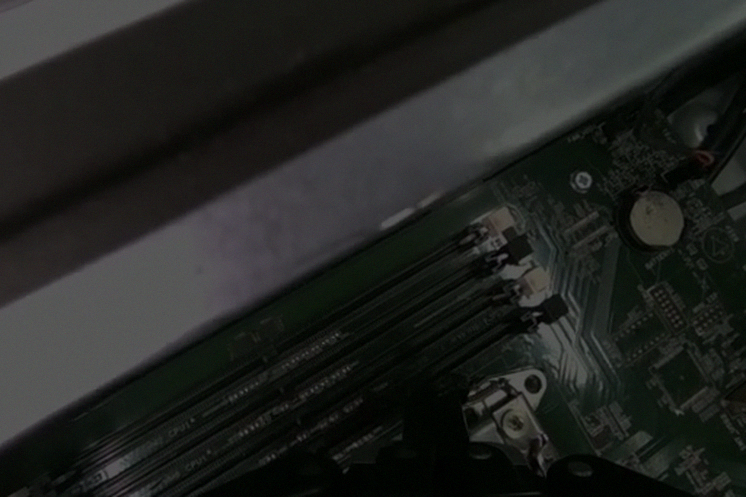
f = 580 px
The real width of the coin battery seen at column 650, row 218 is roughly 23 mm.
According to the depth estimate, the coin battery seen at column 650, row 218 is 197 mm from the camera.
